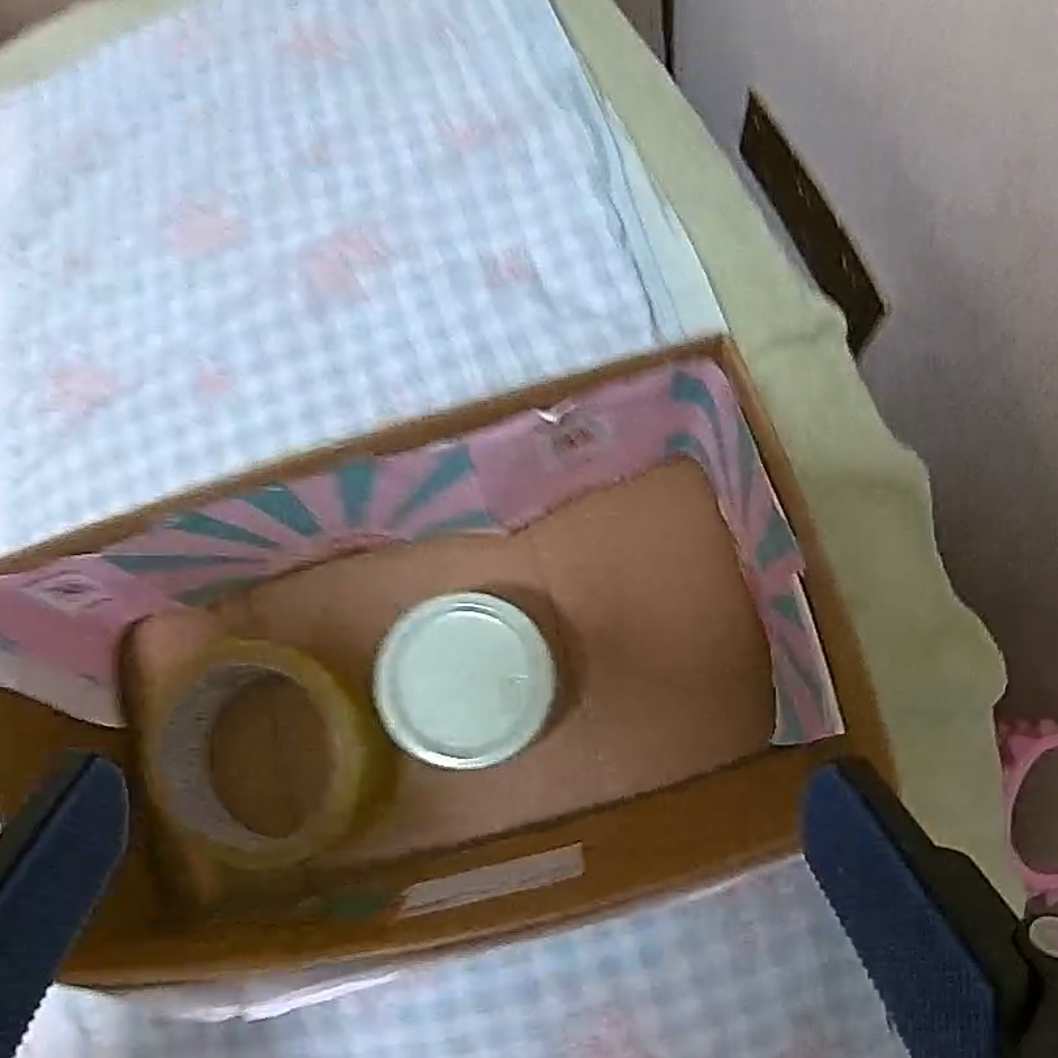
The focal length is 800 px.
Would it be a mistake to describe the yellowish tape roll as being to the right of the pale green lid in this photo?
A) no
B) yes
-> B
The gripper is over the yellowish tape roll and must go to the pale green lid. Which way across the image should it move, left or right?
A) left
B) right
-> B
